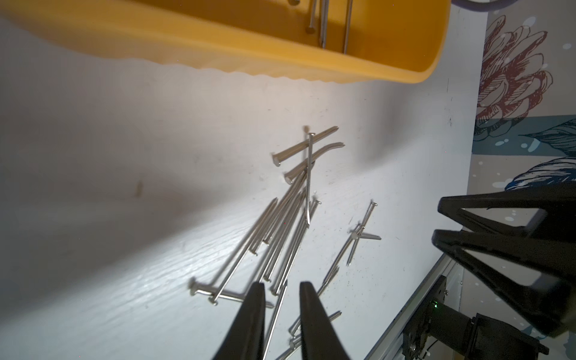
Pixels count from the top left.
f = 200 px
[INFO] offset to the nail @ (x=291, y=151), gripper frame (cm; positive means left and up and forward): [0, 3, 8]
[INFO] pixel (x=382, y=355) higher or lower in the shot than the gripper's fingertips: lower
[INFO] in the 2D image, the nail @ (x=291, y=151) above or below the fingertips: above
